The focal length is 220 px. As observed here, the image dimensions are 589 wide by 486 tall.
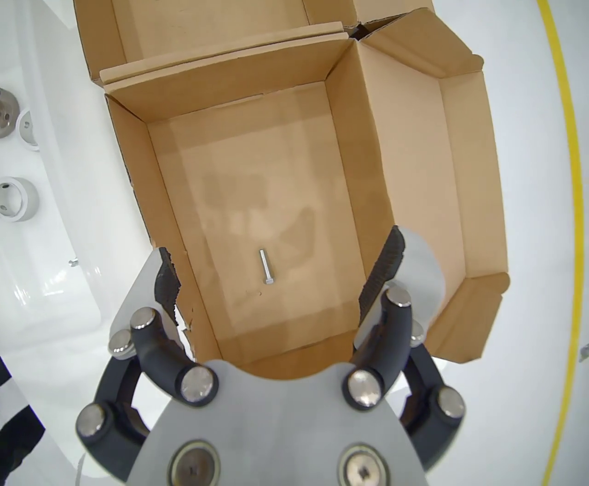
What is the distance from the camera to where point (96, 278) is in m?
0.25

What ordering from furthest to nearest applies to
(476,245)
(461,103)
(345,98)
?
(476,245) > (461,103) > (345,98)

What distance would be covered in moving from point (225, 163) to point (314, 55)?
0.14 m

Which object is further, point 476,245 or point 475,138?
point 476,245

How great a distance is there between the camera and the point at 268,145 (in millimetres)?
249

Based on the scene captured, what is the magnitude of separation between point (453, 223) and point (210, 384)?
369mm

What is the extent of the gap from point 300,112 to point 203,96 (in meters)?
0.10

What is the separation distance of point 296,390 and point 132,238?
0.26 meters

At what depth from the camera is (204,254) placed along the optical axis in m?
0.26

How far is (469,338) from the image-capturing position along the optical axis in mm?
230

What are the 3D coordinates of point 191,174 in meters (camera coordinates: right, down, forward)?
(-0.102, -0.067, 0.245)

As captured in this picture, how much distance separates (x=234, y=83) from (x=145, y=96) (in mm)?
79

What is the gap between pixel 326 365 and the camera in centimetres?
24.7

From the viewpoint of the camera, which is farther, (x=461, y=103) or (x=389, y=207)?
(x=461, y=103)

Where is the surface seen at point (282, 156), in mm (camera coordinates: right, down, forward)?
(-2, -90, 252)

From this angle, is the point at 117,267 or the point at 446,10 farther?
the point at 446,10

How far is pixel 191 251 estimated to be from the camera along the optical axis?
25.6cm

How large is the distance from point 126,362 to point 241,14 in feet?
1.04

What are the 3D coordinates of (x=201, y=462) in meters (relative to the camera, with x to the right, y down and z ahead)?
(-0.018, 0.050, 0.046)

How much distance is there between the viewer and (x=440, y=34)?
193 mm

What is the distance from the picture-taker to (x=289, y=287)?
27.3 centimetres

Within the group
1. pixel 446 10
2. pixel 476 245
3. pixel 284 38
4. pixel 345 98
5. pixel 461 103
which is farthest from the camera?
pixel 446 10

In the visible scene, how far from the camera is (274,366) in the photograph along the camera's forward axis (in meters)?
0.27
